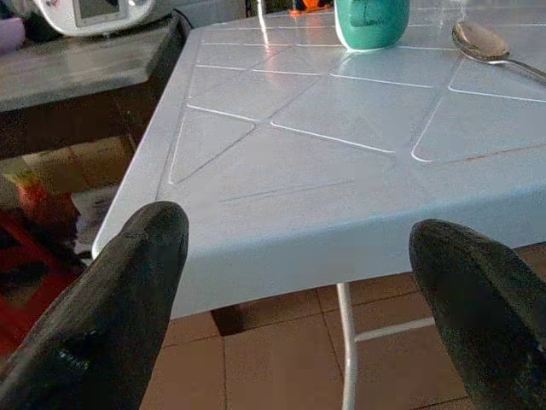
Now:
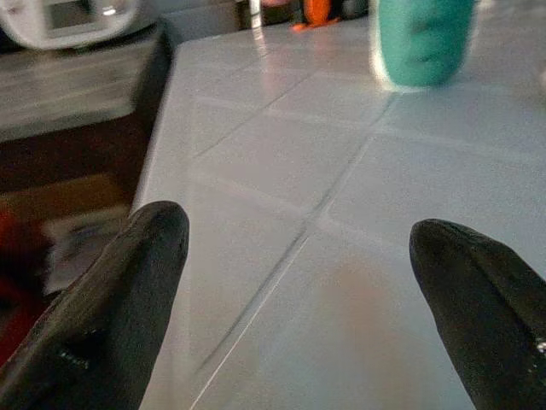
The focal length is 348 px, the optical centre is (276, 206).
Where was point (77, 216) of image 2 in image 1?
[100, 190]
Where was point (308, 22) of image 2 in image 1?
[301, 8]
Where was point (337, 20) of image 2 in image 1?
[327, 6]
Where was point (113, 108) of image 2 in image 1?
[130, 77]
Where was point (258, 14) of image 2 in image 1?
[259, 4]
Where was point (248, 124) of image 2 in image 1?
[235, 78]
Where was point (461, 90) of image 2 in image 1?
[404, 50]
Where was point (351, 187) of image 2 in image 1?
[297, 108]
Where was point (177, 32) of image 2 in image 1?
[190, 21]
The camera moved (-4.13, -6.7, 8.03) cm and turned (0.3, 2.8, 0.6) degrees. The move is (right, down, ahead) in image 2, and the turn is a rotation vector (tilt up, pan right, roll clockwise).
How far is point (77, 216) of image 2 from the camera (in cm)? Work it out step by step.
Same point in image 1: (100, 190)
Lens distortion: small
With the camera's turn undone = (100, 190) rotated by (-0.3, -2.8, -0.6) degrees = (78, 193)
Shift in y = 193 − 216 = -23 px
Pixels from centre = 193 − 206 = -13 px
Depth = (focal length × move down − pixels from centre × move ahead) / shift = (348 × (-6.7) − (-13) × 8.03) / (-23) = (-2331.6 − (-104.39)) / (-23) = -2227.21 / (-23) = 96.8 cm
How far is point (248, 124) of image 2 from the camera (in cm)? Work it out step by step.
Same point in image 1: (235, 78)
Lens distortion: small
With the camera's turn undone = (235, 78) rotated by (-0.3, -2.8, -0.6) degrees = (216, 80)
Shift in y = 80 − 124 = -44 px
Pixels from centre = 80 − 206 = -126 px
Depth = (focal length × move down − pixels from centre × move ahead) / shift = (348 × (-6.7) − (-126) × 8.03) / (-44) = (-2331.6 − (-1011.78)) / (-44) = -1319.82 / (-44) = 30.0 cm
